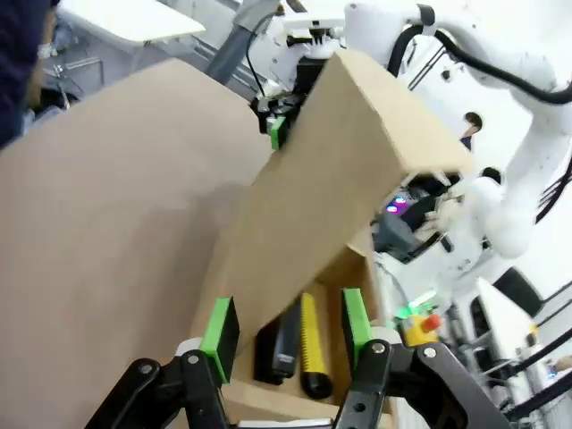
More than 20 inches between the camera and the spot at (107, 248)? No.
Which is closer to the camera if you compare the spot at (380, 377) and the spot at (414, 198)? The spot at (380, 377).
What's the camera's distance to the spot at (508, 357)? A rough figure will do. 31 inches.
